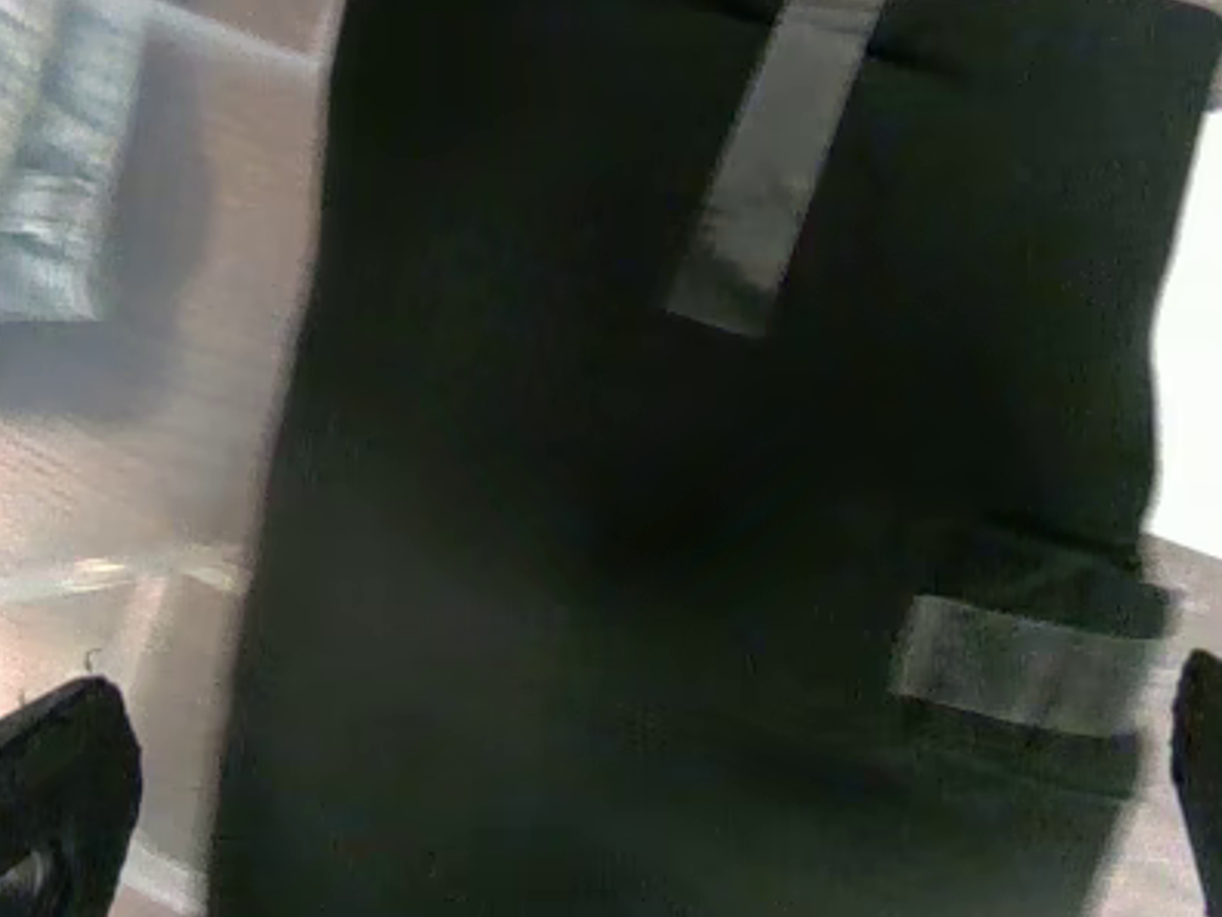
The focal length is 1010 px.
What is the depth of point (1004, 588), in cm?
12.5
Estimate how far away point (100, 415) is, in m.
0.215
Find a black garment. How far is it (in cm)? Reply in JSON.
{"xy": [621, 510], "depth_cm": 12.7}
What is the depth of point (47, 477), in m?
0.217
